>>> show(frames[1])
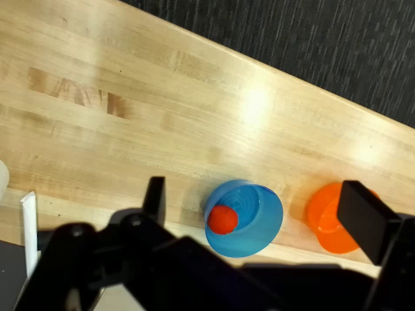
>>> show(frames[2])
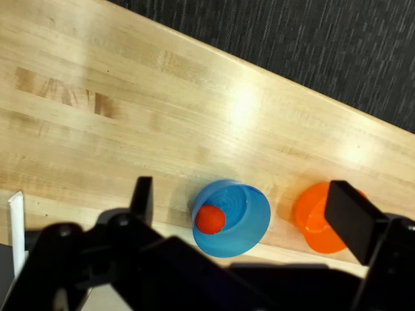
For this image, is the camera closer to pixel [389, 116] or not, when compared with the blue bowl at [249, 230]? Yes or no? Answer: No
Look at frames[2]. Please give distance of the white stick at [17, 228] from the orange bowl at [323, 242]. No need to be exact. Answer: About 19 in
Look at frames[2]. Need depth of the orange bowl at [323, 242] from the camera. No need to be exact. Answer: About 22 in
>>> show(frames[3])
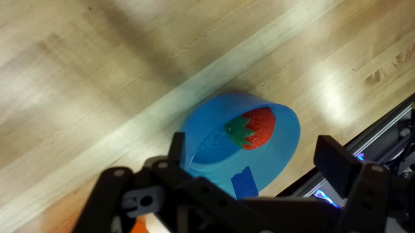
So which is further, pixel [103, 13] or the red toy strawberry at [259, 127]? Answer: The red toy strawberry at [259, 127]
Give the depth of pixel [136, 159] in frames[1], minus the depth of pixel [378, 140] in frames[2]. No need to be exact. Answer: -5 in
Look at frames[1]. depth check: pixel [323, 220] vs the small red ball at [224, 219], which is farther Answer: Pixel [323, 220]
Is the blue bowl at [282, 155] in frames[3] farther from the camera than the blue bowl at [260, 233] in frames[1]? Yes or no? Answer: No
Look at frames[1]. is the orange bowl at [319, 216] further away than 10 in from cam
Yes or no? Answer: Yes
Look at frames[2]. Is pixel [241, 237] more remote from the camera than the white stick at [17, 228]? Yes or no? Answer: Yes
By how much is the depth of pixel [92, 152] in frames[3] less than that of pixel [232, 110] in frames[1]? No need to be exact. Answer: 10 in
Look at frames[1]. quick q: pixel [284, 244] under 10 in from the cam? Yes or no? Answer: No
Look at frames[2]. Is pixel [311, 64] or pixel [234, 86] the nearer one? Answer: Pixel [234, 86]
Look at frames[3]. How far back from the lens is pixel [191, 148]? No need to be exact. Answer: About 7 in
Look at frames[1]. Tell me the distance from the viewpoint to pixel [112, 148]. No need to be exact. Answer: About 16 in
